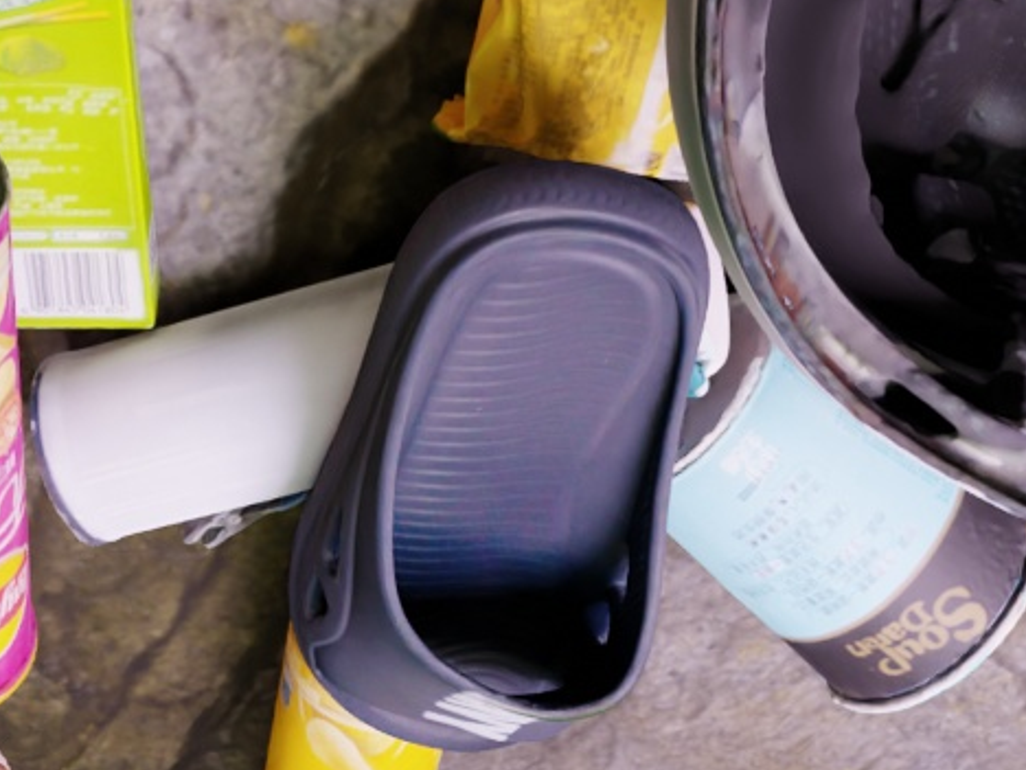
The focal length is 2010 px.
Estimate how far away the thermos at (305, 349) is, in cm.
65.3
